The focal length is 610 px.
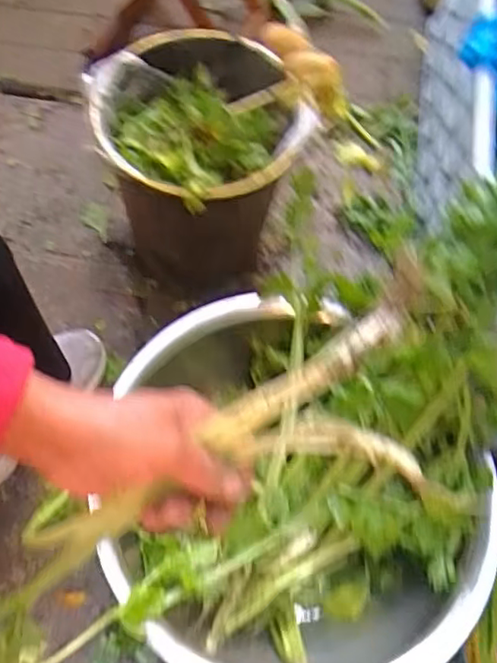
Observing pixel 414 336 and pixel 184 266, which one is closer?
pixel 414 336

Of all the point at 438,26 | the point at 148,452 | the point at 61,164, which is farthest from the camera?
the point at 438,26

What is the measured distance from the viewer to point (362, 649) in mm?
627

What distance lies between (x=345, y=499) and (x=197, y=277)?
0.36 meters

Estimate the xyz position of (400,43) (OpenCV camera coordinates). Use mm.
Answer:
(274, -521, 1124)

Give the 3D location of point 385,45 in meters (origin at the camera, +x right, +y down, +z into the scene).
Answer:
(0.248, -0.520, 1.131)

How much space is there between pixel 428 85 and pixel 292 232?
470mm

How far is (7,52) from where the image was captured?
104.7 cm

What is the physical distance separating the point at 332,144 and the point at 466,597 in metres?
0.70

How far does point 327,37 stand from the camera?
3.709 feet

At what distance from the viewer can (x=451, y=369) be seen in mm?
647

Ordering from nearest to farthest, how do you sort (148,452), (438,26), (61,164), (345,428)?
(148,452)
(345,428)
(61,164)
(438,26)

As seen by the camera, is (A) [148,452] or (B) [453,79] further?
(B) [453,79]

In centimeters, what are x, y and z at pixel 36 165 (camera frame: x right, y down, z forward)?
(-33.6, -26.3, 94.2)

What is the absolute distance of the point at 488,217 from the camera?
0.65 metres

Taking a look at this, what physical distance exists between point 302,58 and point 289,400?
2.813ft

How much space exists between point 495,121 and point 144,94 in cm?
45.9

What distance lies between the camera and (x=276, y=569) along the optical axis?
2.215 feet

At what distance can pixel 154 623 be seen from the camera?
57.0 cm

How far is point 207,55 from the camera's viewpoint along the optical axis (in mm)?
798

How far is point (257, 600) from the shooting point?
665mm

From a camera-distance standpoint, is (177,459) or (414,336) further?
(414,336)

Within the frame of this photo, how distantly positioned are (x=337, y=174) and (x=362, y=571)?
24.60 inches
